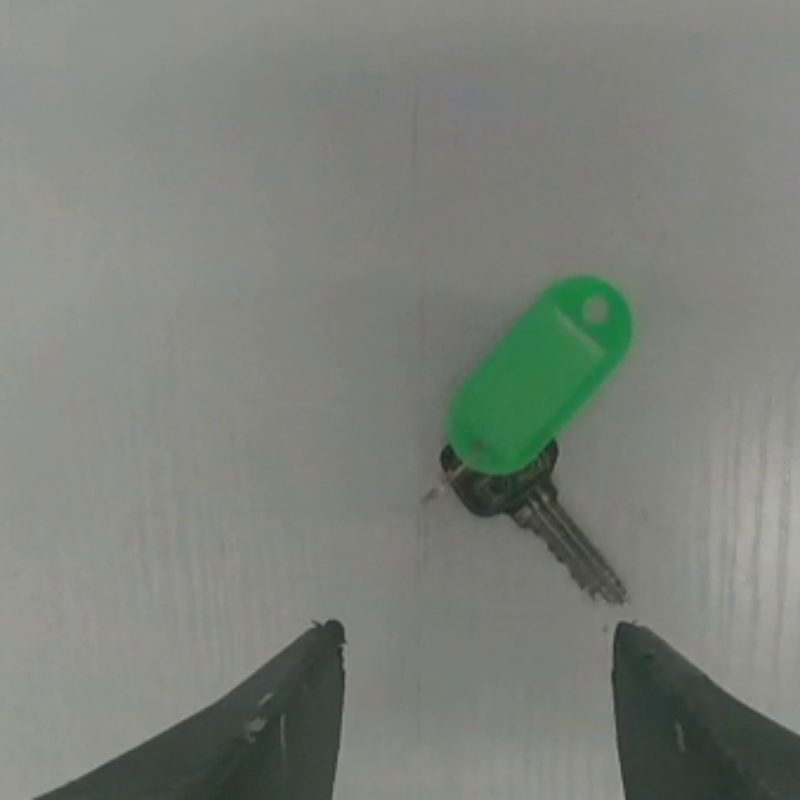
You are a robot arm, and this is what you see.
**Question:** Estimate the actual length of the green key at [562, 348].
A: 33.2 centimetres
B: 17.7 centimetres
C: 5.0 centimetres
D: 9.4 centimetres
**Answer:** C

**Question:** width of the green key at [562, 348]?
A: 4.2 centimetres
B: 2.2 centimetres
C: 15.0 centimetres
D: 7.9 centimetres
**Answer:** B

